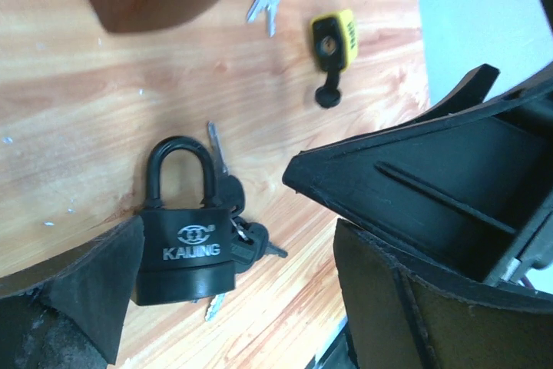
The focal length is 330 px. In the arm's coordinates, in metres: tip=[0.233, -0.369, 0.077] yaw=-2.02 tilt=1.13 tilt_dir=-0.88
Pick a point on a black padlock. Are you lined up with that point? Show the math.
Black padlock: at (187, 272)
Spot straight below the gripper: (192, 223)
Error right in the picture ~ -0.003 m
Error up in the picture ~ -0.025 m
Picture right, in the arm's axes = (cos(yaw), sin(yaw)) = (cos(-2.02), sin(-2.02)) = (-0.434, -0.901)
Picture up, in the arm's axes = (-sin(yaw), cos(yaw)) = (0.901, -0.434)
Move = error right * picture right + error up * picture up = -0.003 * (-0.434, -0.901) + (-0.025) * (0.901, -0.434) = (-0.021, 0.014) m
New position = tip + move = (0.233, -0.369) + (-0.021, 0.014) = (0.212, -0.355) m
Distance to move = sqrt((-0.021)**2 + 0.014**2) = 0.025 m
Lined up (within 0.02 m)? 0.025 >= 0.02, so no
